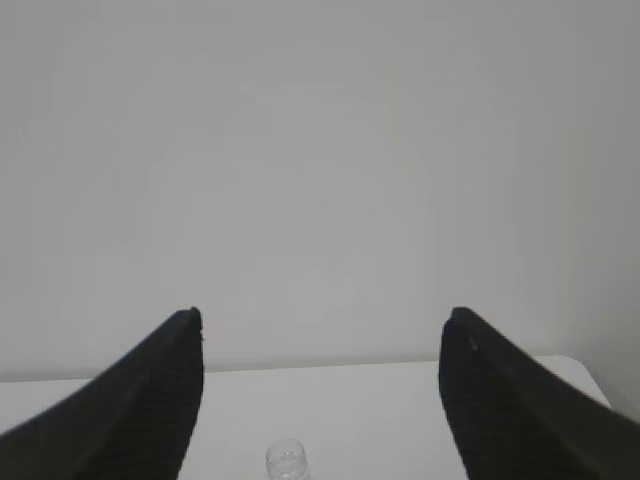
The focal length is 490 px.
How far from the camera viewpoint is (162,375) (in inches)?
3.65

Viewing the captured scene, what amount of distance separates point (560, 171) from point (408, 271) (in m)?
0.217

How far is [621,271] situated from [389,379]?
12.96 inches

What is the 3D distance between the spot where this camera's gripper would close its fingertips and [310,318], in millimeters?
580

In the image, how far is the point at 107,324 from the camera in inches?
27.70

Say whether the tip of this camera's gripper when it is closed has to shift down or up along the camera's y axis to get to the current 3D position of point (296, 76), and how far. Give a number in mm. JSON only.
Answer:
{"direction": "up", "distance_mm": 184}

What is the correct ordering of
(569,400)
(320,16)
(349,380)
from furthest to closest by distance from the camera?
(349,380), (320,16), (569,400)

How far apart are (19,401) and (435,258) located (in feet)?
2.103

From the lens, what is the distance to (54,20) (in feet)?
1.706

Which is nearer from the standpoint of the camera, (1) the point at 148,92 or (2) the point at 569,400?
(2) the point at 569,400

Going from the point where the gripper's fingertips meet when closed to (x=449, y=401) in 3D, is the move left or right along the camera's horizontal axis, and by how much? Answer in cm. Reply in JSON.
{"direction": "right", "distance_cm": 3.0}

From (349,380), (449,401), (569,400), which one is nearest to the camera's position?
(569,400)

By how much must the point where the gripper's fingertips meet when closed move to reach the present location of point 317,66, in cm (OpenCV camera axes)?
(-0.4, -19.3, 41.0)

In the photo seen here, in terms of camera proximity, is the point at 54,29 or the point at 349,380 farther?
the point at 349,380

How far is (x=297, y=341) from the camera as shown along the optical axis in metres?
0.711

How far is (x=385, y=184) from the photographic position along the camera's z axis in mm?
592

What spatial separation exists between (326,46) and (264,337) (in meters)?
0.409

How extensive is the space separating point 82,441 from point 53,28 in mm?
571

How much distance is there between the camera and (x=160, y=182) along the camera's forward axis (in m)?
0.602

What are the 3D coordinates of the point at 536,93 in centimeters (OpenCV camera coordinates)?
(23.2, -13.9, 53.5)

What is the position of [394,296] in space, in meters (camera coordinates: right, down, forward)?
(0.098, 0.102, 0.666)

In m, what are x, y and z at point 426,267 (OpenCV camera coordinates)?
(0.137, 0.060, 0.643)

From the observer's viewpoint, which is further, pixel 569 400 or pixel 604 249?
pixel 604 249

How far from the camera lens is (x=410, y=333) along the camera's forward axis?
69.3 centimetres

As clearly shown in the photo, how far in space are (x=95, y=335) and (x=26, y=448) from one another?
2.364 ft

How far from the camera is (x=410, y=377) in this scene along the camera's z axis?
0.679 metres

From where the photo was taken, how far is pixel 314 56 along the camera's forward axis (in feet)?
1.724
